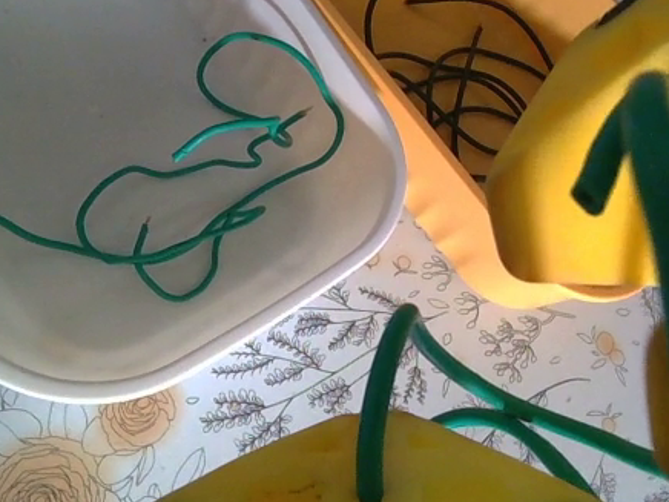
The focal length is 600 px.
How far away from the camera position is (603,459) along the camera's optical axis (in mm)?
288

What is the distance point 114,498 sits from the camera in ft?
0.720

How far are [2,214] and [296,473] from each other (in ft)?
0.683

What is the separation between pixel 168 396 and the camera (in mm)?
236

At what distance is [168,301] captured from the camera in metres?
0.245

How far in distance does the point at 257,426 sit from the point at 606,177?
202mm

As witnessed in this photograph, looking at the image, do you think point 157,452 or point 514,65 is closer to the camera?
point 157,452

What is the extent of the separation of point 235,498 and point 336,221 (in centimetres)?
20.0

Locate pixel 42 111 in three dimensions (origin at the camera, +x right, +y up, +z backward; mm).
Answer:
(-122, 59, -253)

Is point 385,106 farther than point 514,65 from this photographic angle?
No

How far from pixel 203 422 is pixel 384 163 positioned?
4.83 inches

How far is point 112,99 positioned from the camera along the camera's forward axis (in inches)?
10.44

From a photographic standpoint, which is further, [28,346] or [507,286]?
[507,286]

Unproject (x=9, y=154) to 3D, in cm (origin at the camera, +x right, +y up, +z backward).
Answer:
(-13.0, 3.9, -24.4)

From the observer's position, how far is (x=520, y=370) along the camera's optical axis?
29.0 cm

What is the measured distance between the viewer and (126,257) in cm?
24.3

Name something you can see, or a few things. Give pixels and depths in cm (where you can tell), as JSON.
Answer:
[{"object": "white tray", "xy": [22, 364], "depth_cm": 16.9}, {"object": "green cable", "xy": [390, 364]}]

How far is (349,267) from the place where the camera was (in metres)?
0.207
